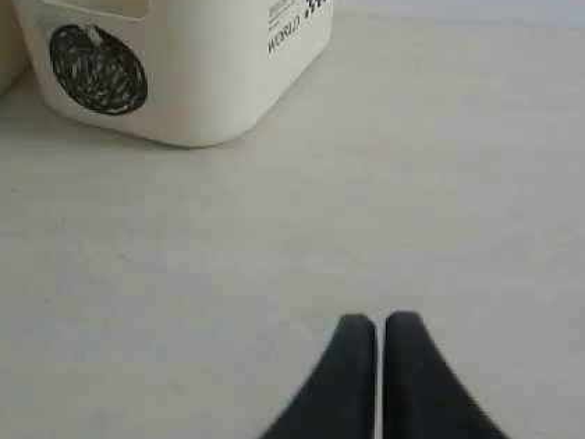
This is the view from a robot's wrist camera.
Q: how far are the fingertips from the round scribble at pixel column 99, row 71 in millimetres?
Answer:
371 millimeters.
